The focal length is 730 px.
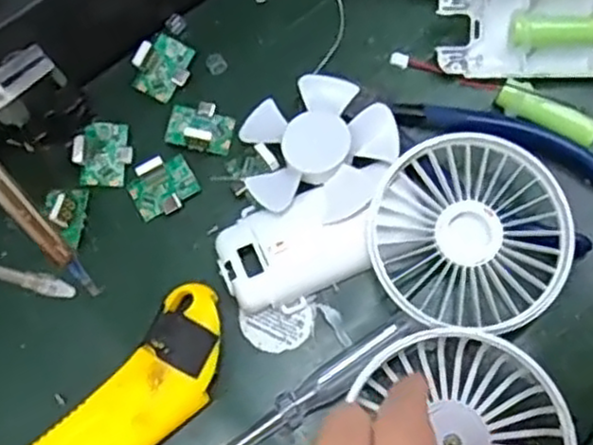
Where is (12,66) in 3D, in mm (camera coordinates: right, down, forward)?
(-120, -66, 313)

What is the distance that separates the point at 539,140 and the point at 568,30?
0.176ft

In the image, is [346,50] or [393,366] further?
[346,50]

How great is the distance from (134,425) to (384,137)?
0.16m

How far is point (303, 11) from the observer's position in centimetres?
36.8

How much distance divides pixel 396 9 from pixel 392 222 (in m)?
0.12

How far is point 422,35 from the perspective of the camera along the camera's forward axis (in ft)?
1.20

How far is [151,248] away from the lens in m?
0.34

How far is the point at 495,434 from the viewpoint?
0.31 m

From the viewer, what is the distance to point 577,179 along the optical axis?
34.3cm

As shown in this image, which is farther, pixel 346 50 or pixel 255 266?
pixel 346 50

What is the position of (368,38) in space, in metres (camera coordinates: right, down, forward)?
(0.037, -0.093, 0.366)

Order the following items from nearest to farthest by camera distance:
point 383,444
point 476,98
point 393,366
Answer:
point 383,444 < point 393,366 < point 476,98

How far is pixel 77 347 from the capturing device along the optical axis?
337 mm

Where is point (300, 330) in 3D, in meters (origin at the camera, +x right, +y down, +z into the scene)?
(0.002, 0.048, 0.328)

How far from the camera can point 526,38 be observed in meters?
0.34

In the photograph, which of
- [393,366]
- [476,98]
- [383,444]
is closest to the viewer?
[383,444]

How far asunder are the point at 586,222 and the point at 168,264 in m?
0.20

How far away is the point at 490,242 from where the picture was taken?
0.32m

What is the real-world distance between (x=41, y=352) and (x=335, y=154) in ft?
0.53

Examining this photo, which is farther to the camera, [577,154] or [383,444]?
[577,154]

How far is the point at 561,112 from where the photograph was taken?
1.094 feet

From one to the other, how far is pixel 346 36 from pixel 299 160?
0.08 metres
